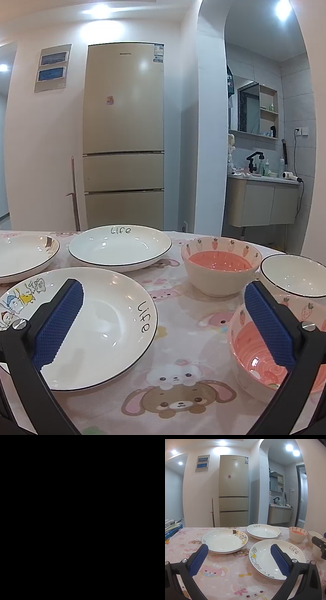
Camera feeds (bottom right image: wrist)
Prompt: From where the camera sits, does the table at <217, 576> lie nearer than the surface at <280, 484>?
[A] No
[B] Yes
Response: [B] Yes

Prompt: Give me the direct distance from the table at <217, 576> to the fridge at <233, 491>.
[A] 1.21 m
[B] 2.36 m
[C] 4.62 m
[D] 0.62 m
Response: [A] 1.21 m

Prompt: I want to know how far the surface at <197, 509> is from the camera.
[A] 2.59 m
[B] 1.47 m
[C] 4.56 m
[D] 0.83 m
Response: [B] 1.47 m

